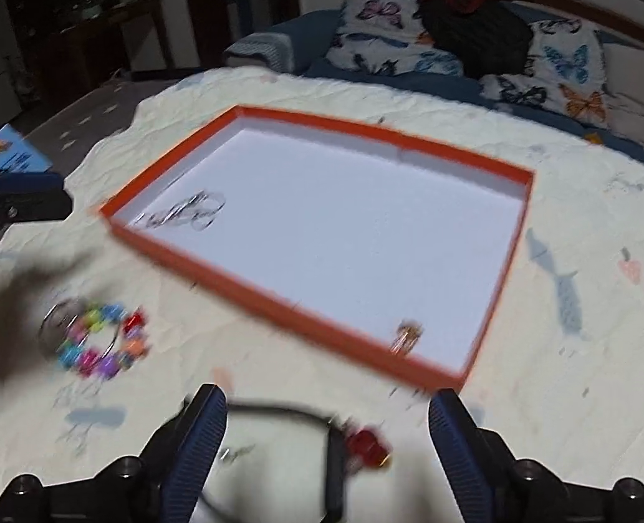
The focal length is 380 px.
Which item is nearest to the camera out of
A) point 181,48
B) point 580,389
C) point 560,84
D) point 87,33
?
point 580,389

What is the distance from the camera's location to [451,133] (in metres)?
0.36

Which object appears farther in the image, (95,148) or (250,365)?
(95,148)

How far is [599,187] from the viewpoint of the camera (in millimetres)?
294

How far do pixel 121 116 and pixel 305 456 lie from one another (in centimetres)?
56.6

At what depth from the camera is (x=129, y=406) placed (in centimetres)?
18.3

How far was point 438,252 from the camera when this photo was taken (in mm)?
242

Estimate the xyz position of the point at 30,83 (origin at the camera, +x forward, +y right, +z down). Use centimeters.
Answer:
(286.0, -308.6, -196.9)

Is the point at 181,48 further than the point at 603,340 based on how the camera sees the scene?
Yes

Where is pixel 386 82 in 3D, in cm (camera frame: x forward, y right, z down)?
(132.7, 24.2, -68.2)

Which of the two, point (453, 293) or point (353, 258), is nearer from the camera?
point (453, 293)

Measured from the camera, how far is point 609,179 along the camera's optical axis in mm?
303

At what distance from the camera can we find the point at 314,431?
0.17 metres

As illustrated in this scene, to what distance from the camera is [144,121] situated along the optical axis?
44.1 cm

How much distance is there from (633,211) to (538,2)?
1761 millimetres

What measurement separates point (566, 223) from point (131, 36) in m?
3.25

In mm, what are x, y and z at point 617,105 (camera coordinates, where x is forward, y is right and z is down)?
(1123, 1200, -670)

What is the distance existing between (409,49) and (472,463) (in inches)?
64.40

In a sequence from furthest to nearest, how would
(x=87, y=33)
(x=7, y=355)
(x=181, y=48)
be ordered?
1. (x=181, y=48)
2. (x=87, y=33)
3. (x=7, y=355)

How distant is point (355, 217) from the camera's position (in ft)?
0.89

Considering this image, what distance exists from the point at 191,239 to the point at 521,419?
0.25m

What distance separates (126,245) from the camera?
281 millimetres

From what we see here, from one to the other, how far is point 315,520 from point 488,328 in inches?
5.44
